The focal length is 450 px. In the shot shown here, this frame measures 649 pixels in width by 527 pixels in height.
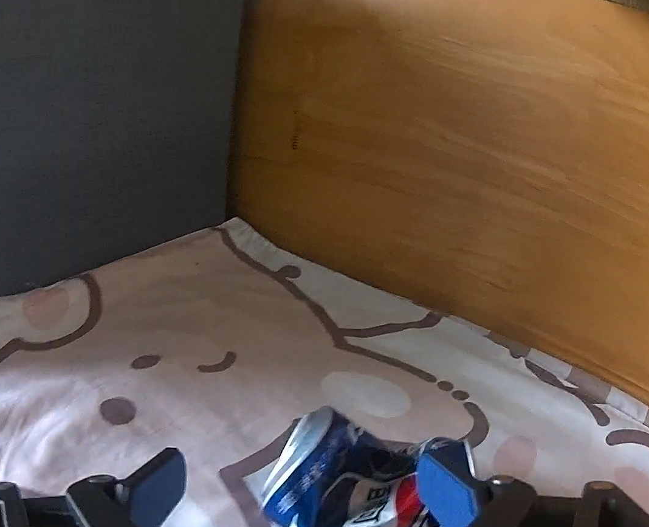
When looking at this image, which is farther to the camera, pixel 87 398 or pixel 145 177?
pixel 145 177

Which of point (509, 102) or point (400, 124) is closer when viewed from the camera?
point (509, 102)

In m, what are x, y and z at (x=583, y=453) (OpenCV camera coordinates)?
(0.187, 0.124, 0.262)

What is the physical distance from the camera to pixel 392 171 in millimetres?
409

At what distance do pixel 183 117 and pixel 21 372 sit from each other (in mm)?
283

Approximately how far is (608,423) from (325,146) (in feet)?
1.168

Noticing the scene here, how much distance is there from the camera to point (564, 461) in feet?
0.843

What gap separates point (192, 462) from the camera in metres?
0.227

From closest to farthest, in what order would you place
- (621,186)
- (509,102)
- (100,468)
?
(100,468), (621,186), (509,102)

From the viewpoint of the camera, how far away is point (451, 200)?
0.382m

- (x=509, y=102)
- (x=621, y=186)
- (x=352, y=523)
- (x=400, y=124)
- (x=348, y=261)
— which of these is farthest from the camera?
(x=348, y=261)

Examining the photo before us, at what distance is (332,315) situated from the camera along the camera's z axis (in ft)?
1.330

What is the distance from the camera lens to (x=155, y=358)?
0.307 m

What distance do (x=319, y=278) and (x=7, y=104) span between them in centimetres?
33.0

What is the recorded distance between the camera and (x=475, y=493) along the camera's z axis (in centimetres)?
10.1

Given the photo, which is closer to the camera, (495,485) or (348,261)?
(495,485)

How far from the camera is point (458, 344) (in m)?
0.364

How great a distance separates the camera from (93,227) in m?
0.378

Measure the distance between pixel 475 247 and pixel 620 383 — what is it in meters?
0.175

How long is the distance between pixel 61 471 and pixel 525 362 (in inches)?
13.70

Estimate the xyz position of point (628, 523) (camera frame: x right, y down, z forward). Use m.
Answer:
(0.063, 0.048, 0.065)

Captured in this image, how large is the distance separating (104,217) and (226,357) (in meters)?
0.185

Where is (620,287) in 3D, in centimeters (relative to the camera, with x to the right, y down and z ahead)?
(23.6, 0.8, 30.7)
